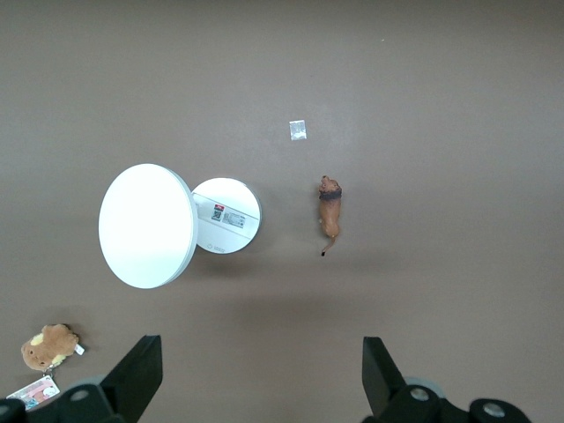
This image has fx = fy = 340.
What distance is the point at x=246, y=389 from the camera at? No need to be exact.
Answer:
23 inches.
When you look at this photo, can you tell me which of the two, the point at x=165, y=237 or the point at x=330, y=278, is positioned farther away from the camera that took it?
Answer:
The point at x=330, y=278.
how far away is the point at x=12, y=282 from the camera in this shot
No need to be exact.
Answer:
22 inches.
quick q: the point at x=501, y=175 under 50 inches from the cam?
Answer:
Yes.
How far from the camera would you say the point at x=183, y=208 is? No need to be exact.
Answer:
12 inches.
